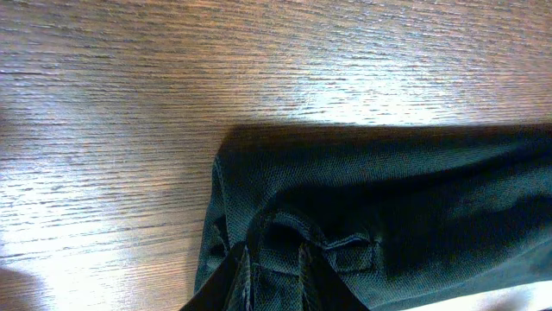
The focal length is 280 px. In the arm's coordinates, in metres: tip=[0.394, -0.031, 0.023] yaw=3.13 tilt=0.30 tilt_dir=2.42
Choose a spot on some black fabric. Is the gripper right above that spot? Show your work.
Black fabric: pixel (389, 199)
Going straight down, the gripper lands at: (263, 212)
Offset right in the picture ≈ 0.063 m
Offset up in the picture ≈ -0.014 m (measured in the arm's xy plane; from this camera angle, the point appears above the landing spot)
Picture right, in the arm's axes = (cos(yaw), sin(yaw)) = (cos(3.13), sin(3.13)) = (-1.000, 0.012)
Picture up, in the arm's axes = (-sin(yaw), cos(yaw)) = (-0.012, -1.000)
Move = offset right × picture right + offset up × picture up = 0.063 × (-1.000, 0.012) + (-0.014) × (-0.012, -1.000) = (-0.063, 0.015) m
Target = tip + move = (0.394, -0.031) + (-0.063, 0.015) = (0.331, -0.016) m
Length of the move = √((-0.063)² + 0.015²) = 0.065 m
Lined up (within 0.02 m)? 0.065 ≥ 0.02, so no
